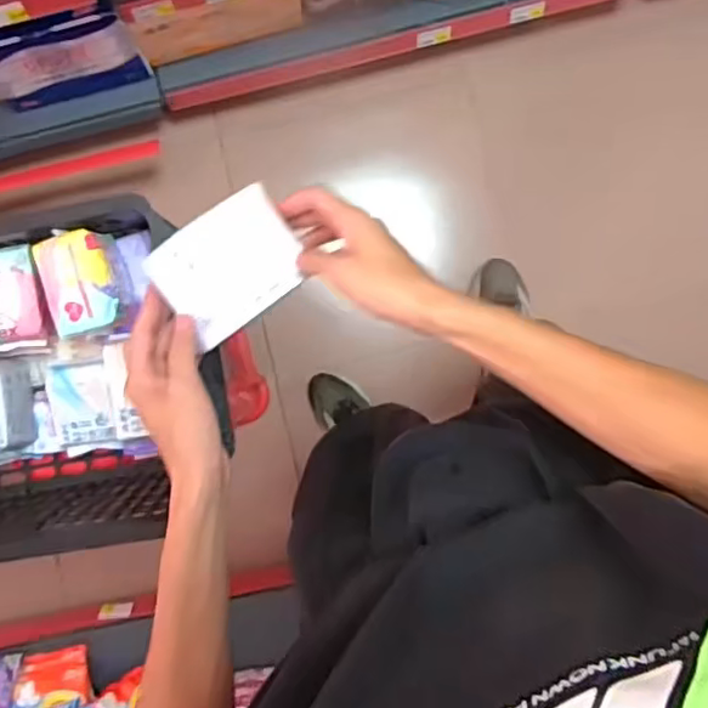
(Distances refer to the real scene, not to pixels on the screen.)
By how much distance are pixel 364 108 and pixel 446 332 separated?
41.65 inches

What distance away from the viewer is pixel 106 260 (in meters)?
0.74

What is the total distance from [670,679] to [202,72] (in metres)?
1.25

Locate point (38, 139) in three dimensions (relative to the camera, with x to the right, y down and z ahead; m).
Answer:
(-0.613, -0.417, 1.299)

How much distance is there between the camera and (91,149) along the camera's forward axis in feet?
4.46

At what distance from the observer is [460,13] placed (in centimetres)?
126.1

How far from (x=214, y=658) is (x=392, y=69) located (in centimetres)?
118.4

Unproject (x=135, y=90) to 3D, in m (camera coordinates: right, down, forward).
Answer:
(-0.411, -0.494, 1.264)

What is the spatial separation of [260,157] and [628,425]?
117.3cm

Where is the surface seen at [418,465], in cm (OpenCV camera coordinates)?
(4.2, 7.7, 54.7)

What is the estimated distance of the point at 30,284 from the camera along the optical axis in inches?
30.09

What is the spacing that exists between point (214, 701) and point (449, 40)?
1.18 meters

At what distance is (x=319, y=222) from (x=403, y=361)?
100.7 cm

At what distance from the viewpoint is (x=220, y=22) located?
110.7 centimetres

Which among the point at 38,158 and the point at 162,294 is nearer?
the point at 162,294

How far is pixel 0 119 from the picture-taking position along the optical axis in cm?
123.3

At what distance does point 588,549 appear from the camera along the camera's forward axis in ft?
1.31

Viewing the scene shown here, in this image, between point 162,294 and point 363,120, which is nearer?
point 162,294

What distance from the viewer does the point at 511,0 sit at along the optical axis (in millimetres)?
1246

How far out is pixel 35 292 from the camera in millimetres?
767
